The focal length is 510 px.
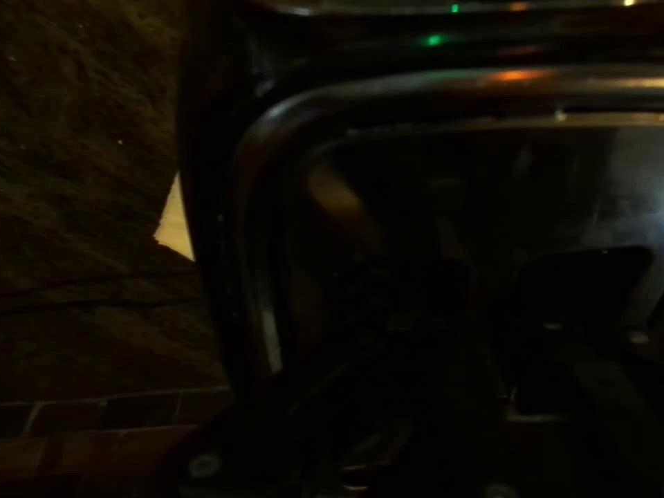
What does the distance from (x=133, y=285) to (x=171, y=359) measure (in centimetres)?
14.9

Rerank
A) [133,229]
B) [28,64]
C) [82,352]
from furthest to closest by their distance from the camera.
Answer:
[82,352]
[133,229]
[28,64]

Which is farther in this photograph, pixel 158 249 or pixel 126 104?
pixel 158 249

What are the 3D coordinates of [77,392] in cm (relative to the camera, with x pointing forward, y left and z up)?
(70.0, 33.6, -19.1)

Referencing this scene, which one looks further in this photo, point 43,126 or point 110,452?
point 110,452

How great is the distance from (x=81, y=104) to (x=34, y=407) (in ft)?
1.75

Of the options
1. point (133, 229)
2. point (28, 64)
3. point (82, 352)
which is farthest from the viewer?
point (82, 352)

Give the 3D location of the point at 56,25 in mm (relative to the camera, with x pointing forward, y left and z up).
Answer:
(317, 164, 134)

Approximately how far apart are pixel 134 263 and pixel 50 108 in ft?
0.55

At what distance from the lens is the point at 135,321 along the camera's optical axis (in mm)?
570

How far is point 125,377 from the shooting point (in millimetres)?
669

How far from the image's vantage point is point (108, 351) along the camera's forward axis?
2.035 feet

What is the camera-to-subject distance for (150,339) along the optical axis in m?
0.60

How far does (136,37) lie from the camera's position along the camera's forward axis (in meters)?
0.32

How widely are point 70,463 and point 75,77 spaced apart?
53.1cm

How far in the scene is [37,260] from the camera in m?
0.49

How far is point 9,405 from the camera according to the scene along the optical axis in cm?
72.8

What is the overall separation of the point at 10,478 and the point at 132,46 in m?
0.61

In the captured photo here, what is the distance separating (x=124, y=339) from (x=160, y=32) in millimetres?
389

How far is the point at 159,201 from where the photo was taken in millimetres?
429

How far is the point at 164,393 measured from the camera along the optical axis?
697 millimetres

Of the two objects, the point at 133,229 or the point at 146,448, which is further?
the point at 146,448

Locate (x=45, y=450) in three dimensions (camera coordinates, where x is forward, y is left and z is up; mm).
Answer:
(687, 370, -262)
